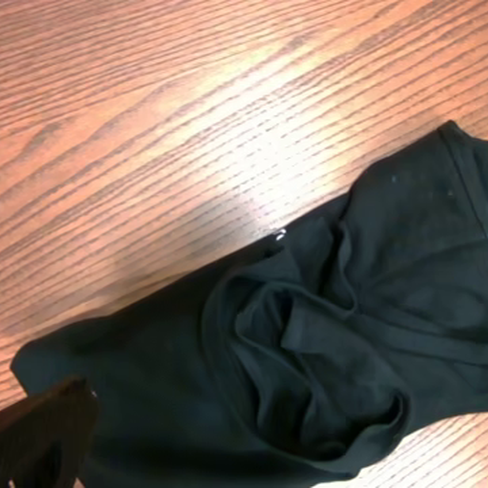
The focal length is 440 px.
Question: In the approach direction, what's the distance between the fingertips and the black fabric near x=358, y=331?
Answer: Still 0.160 metres.

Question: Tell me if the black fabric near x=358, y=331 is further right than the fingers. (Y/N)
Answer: Y

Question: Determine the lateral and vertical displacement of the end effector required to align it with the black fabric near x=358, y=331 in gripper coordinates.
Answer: The gripper should go 0.036 metres right and 0.103 metres down.

